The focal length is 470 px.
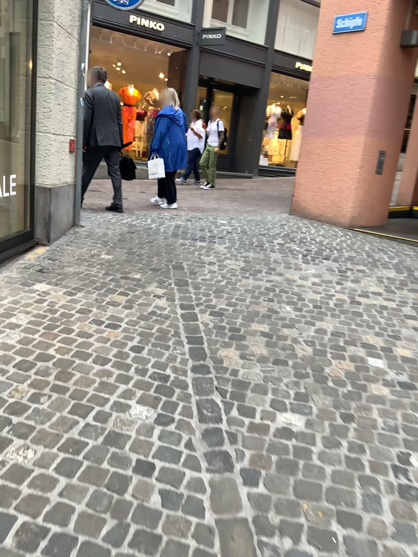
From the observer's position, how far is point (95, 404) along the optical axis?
2098mm

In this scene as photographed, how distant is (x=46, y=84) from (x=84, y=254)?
1467 mm

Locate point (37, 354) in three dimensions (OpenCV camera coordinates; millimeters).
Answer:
(-885, 425, 2410)

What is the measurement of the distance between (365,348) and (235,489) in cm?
149

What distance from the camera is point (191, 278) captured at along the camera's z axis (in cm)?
386

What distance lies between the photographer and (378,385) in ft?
8.25

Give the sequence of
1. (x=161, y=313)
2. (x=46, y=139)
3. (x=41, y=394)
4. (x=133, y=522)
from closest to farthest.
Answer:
(x=133, y=522) < (x=41, y=394) < (x=161, y=313) < (x=46, y=139)

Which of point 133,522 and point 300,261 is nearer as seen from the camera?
point 133,522

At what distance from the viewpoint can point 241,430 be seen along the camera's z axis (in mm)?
2082

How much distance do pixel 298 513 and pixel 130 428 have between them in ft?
2.47

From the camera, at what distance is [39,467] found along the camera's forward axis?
1.70 m

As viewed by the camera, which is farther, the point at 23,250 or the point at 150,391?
the point at 23,250

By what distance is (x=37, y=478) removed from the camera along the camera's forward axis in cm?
166

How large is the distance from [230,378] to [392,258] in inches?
116

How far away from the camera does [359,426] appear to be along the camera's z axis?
7.09 feet

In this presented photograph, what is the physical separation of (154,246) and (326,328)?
2.09 m

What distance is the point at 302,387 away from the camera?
244 cm

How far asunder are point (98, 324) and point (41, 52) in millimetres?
2489

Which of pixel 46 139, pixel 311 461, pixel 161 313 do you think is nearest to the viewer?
pixel 311 461

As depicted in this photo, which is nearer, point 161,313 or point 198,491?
point 198,491

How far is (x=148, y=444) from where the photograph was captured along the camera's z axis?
1.92 m

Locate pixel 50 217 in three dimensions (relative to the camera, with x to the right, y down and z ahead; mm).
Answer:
(-1434, -497, 4230)

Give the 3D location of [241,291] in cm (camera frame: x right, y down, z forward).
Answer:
(26, 15, 366)
